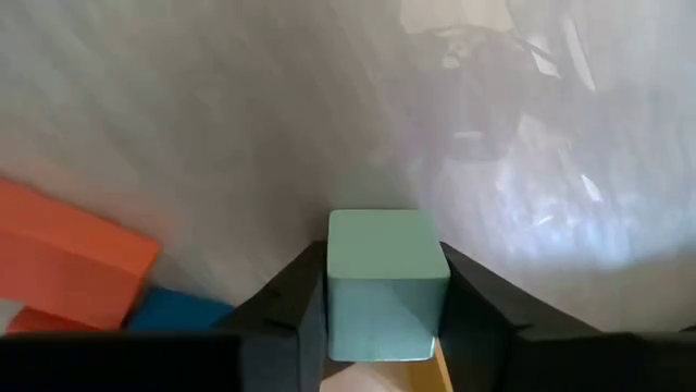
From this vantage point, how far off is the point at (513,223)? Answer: 111 mm.
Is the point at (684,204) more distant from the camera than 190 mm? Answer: No.
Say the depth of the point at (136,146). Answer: 97 mm.
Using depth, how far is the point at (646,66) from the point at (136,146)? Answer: 135 mm.
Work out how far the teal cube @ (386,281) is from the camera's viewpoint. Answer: 83 mm.
